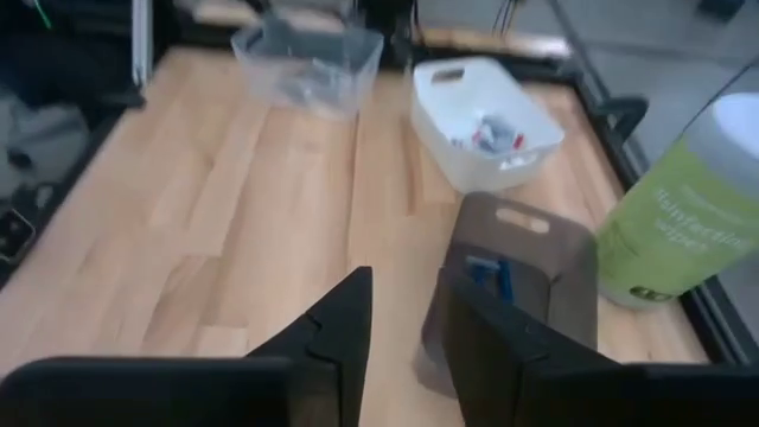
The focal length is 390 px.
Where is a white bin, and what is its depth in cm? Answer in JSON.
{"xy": [465, 88], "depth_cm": 56.9}
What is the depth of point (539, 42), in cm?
78.5
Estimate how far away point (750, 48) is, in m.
2.906
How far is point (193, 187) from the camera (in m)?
0.475
